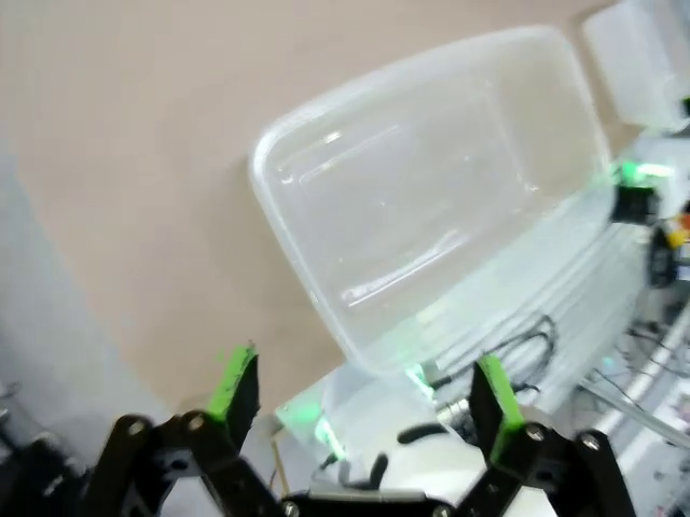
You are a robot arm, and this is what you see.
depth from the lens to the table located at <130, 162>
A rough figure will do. 30 centimetres
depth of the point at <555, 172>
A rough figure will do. 44 centimetres
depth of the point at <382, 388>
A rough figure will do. 49 centimetres
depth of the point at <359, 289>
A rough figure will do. 38 centimetres
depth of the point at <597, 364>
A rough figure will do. 74 centimetres
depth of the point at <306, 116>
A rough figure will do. 34 centimetres
